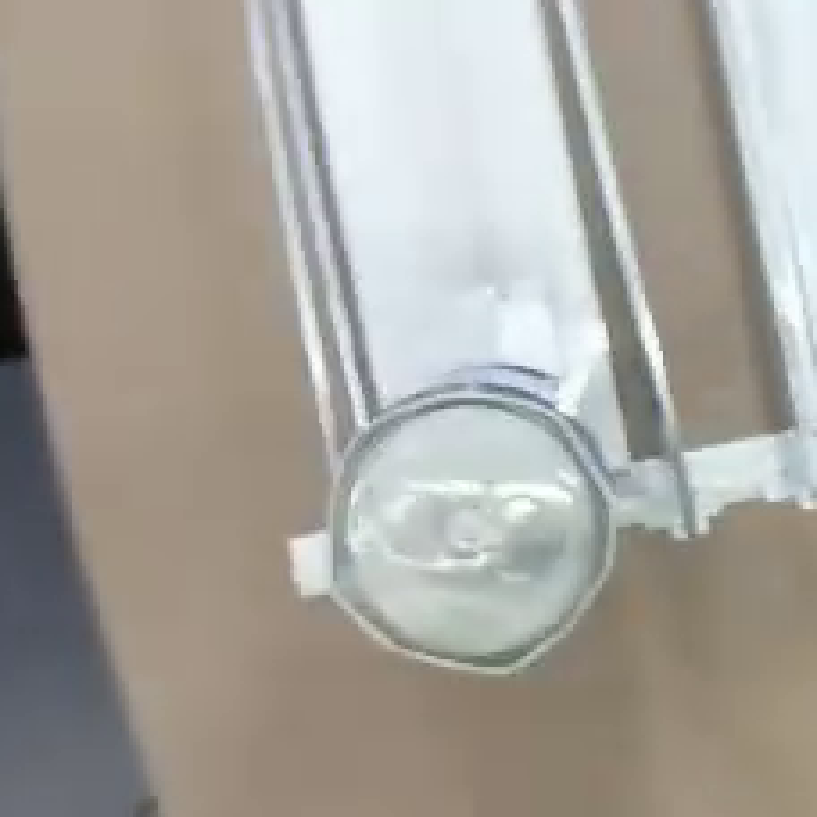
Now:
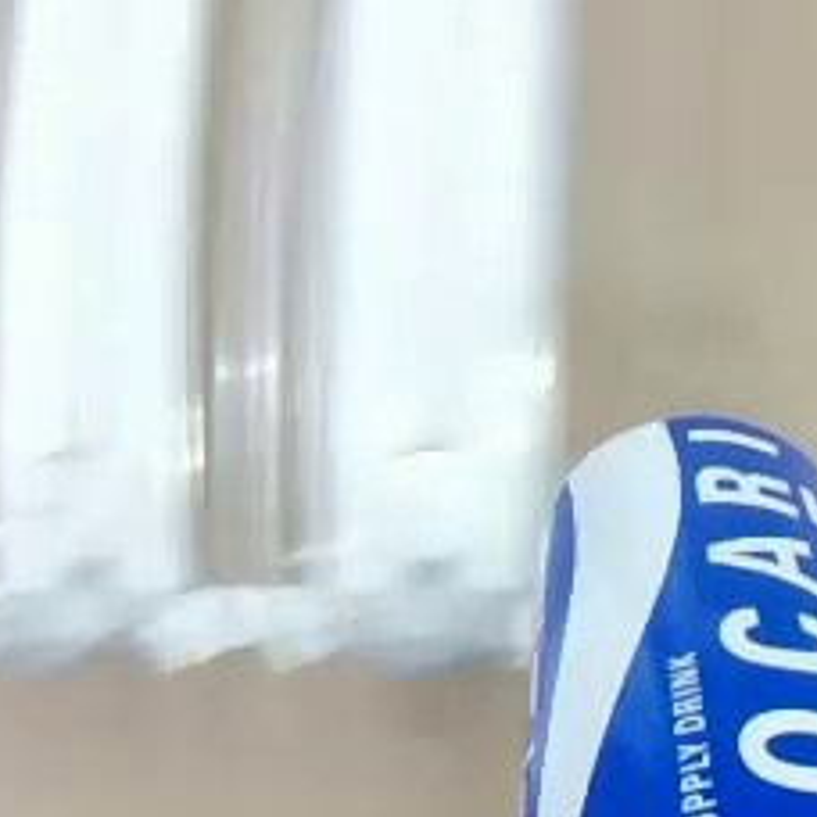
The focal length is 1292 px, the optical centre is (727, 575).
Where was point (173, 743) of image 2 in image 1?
[649, 635]
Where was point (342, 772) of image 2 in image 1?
out of view
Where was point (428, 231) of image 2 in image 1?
out of view
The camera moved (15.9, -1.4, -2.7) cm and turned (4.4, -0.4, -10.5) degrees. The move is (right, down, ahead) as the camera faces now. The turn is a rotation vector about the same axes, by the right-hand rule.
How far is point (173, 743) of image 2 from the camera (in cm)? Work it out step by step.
Match in image 1: (649, 635)
Lens distortion: too large to triangulate
Estimated depth ~ 40.2 cm
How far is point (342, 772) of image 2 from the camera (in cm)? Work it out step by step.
Match in image 1: out of view, so can't triangulate
Estimated depth ~ 40.8 cm
